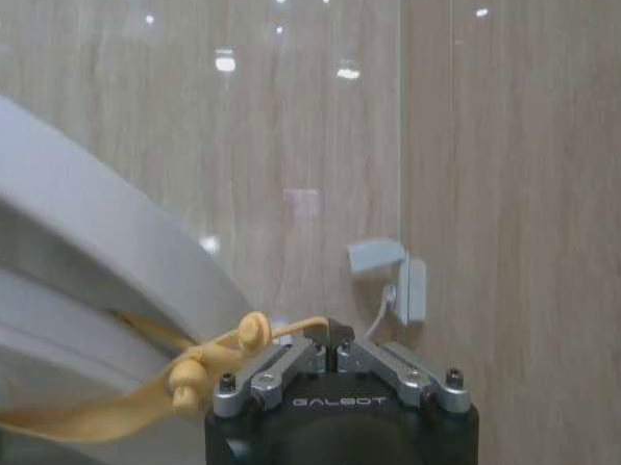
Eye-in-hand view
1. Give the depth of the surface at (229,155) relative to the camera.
It's roughly 670 mm from the lens.
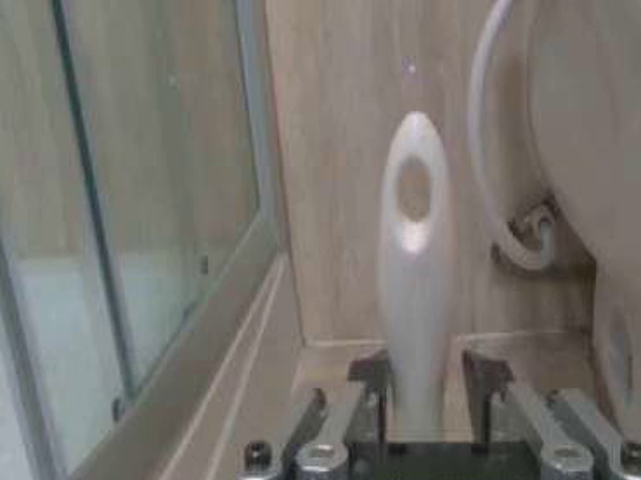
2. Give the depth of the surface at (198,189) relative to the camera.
It's roughly 597 mm from the lens.
